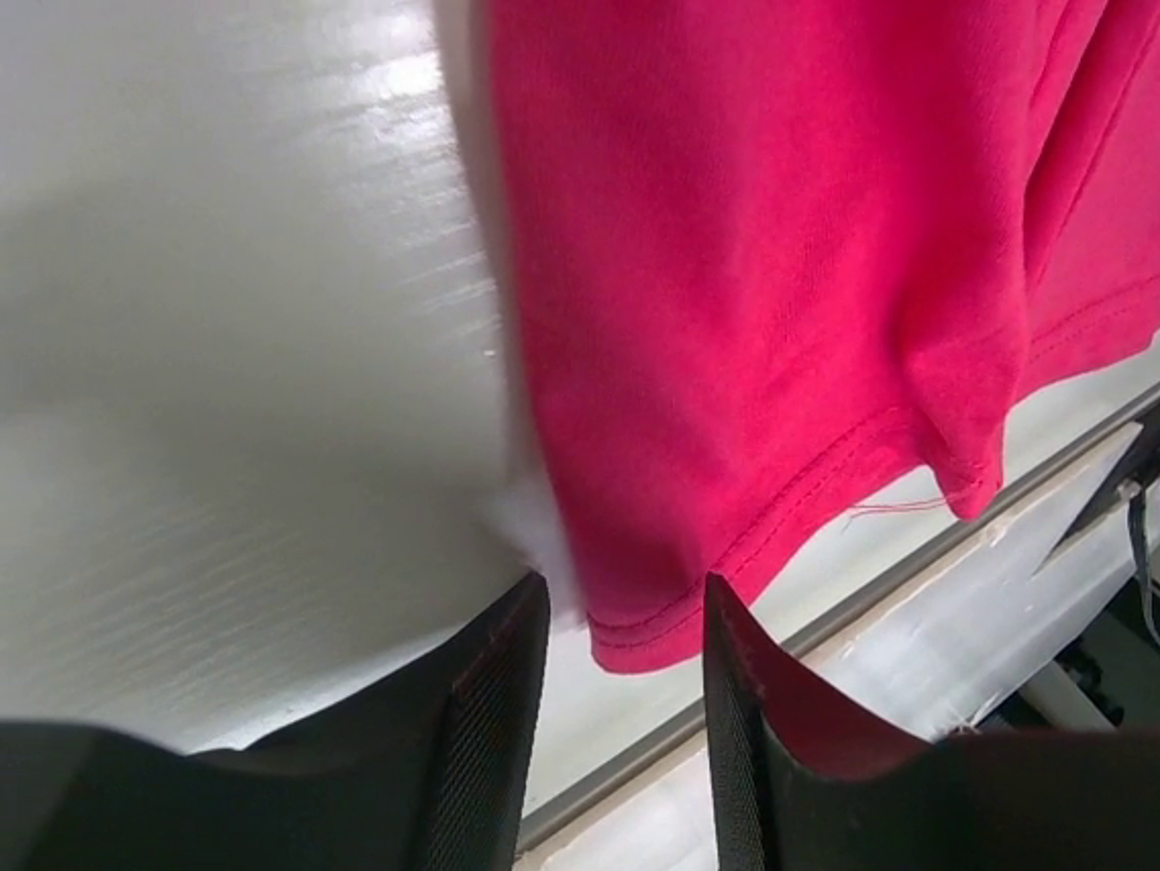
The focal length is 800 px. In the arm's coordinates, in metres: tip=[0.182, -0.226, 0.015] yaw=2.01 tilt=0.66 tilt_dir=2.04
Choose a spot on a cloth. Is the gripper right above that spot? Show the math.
Cloth: pixel (818, 229)
Spot straight below the gripper: (619, 586)
Offset right in the picture ~ 0.040 m
Offset up in the picture ~ 0.059 m
Picture right, in the arm's axes = (cos(yaw), sin(yaw)) = (cos(2.01), sin(2.01)) = (-0.425, 0.905)
Picture up, in the arm's axes = (-sin(yaw), cos(yaw)) = (-0.905, -0.425)
Move = offset right * picture right + offset up * picture up = 0.040 * (-0.425, 0.905) + 0.059 * (-0.905, -0.425) = (-0.070, 0.011) m
New position = tip + move = (0.182, -0.226) + (-0.070, 0.011) = (0.112, -0.215) m
Length of the move = sqrt((-0.070)**2 + 0.011**2) = 0.071 m
Lined up (within 0.02 m)? 0.071 >= 0.02, so no
